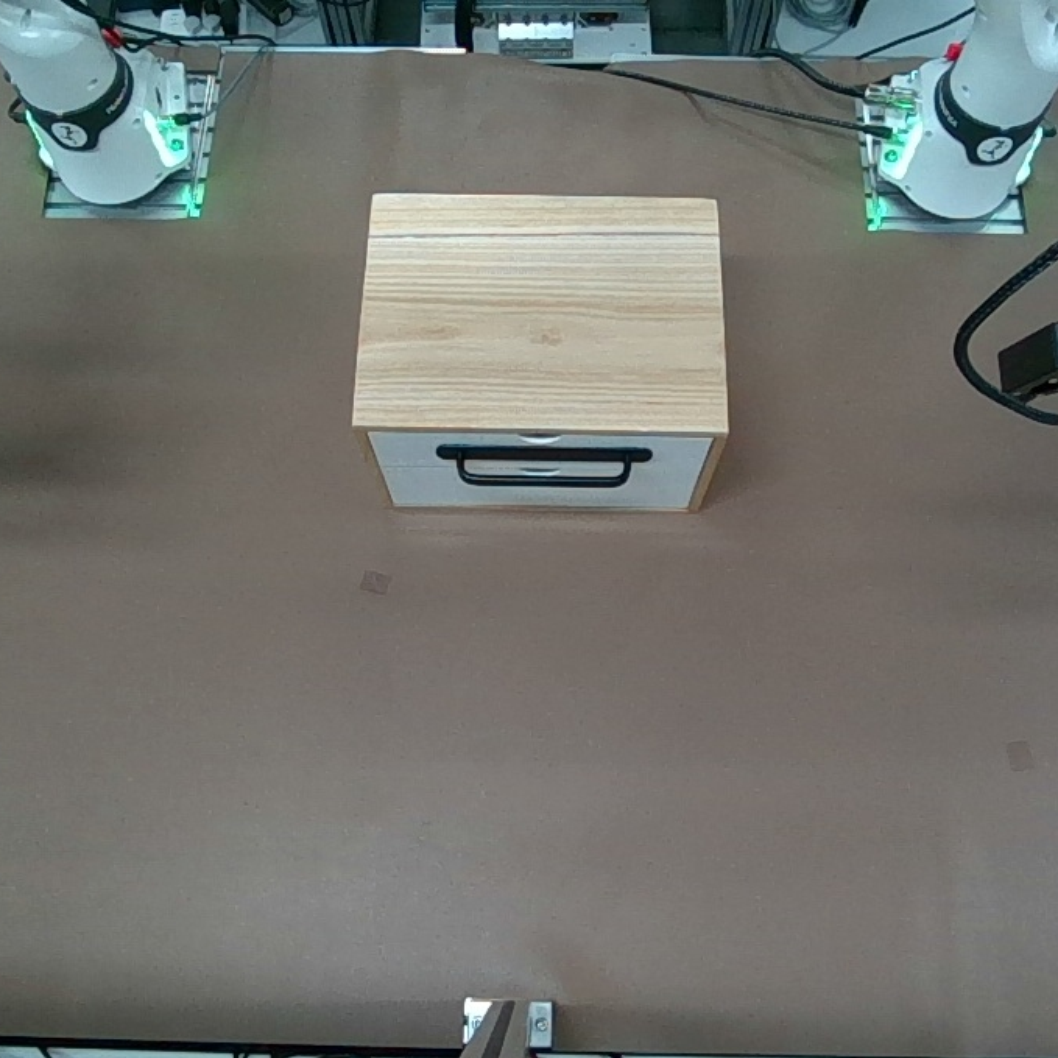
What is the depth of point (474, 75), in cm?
132.5
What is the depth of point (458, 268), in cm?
98.7
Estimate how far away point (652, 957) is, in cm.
98.9
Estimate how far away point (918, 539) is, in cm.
112.4
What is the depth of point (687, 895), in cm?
100.7
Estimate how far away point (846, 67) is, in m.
1.337
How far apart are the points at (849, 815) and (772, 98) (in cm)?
91.0
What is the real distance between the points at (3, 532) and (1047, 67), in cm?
122.5
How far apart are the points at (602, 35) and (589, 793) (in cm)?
183.0
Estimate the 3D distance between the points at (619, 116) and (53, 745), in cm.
100.8
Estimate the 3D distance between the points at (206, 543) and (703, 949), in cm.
67.6
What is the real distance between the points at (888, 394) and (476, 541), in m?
0.511
